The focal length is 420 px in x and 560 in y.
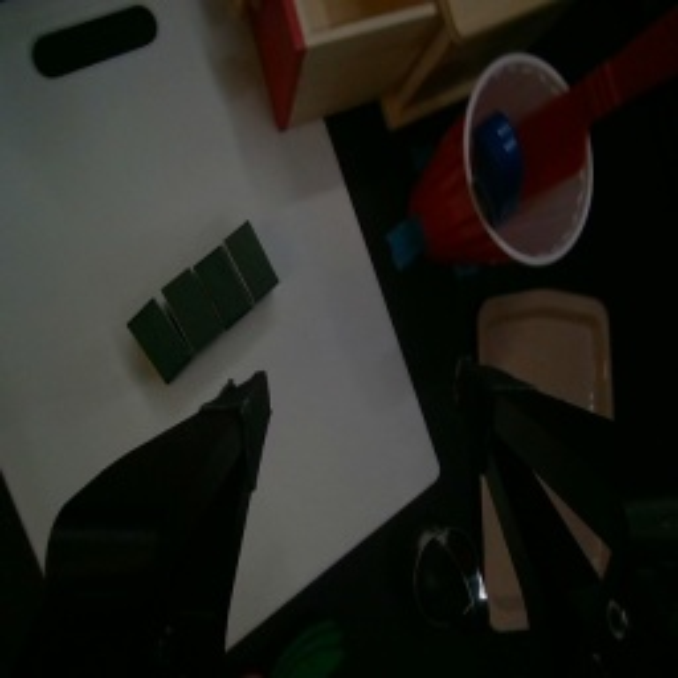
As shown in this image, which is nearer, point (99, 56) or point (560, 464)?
point (560, 464)

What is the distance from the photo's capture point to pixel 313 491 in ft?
1.026

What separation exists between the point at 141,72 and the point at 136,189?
6.3 cm

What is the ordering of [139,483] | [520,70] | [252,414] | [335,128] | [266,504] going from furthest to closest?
1. [335,128]
2. [266,504]
3. [520,70]
4. [252,414]
5. [139,483]

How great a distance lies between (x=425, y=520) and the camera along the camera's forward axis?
341 mm

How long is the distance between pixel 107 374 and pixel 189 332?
6.5 centimetres

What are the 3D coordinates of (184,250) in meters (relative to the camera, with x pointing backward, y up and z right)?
(-0.291, 0.047, -0.111)

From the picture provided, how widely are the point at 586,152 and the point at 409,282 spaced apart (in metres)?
0.142

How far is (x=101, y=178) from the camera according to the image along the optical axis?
27.7cm

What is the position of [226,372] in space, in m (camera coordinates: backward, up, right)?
(-0.297, -0.017, -0.083)

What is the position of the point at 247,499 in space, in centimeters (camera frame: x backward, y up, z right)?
(-12.4, -3.6, -2.8)

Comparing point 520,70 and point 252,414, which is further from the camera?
point 520,70

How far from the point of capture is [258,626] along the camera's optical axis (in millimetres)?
296

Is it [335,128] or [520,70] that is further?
[335,128]

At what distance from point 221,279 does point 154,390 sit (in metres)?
0.076

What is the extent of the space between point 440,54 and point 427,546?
0.876 feet

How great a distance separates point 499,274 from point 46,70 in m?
0.367

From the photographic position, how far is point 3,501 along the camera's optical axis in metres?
0.253

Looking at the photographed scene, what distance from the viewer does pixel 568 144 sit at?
26.7cm

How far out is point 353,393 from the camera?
32.6 centimetres

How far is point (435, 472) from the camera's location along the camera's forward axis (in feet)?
1.128

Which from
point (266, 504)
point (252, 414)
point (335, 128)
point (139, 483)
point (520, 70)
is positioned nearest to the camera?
point (139, 483)

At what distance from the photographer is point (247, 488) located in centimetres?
12.3
